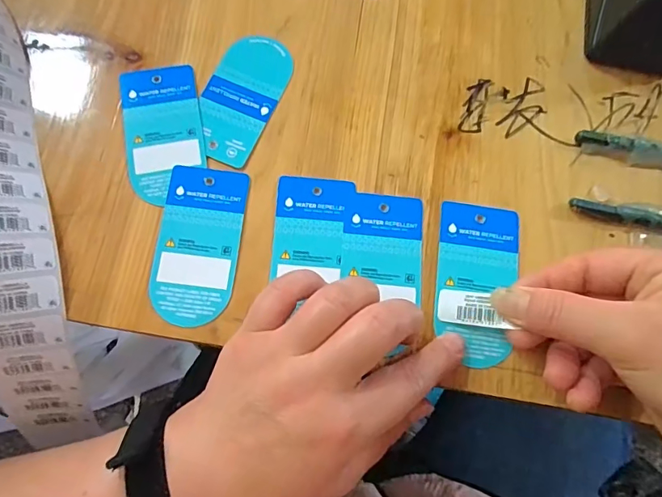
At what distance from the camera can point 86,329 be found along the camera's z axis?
0.847 m

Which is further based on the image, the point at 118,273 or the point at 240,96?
the point at 240,96

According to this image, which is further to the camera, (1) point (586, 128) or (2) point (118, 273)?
(1) point (586, 128)

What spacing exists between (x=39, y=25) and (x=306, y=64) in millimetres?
176

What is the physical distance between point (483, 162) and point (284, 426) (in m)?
0.196

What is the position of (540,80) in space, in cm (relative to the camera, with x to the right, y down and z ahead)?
(13.8, -11.1, 30.8)

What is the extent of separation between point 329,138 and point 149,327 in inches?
6.12

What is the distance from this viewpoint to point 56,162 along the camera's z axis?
261 millimetres

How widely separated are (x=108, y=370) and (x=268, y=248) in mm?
782

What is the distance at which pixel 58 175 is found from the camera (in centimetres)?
25.9

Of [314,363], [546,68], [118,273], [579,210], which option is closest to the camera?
[314,363]

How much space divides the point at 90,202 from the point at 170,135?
0.062 metres

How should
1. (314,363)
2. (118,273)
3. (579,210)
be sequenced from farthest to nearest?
(579,210) > (118,273) > (314,363)

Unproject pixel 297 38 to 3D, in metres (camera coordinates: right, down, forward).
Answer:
(-0.023, -0.140, 0.300)

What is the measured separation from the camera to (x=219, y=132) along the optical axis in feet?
0.906

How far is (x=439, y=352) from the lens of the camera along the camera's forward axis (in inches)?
9.42

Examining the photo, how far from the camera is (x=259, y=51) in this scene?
29.5cm

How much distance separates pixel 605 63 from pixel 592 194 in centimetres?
9.8

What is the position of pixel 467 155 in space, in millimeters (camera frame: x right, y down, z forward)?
(85, -58, 288)

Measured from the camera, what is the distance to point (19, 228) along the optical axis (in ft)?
0.768

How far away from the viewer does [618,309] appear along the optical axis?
0.210m

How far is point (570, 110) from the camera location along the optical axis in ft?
0.994

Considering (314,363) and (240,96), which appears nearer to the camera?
(314,363)
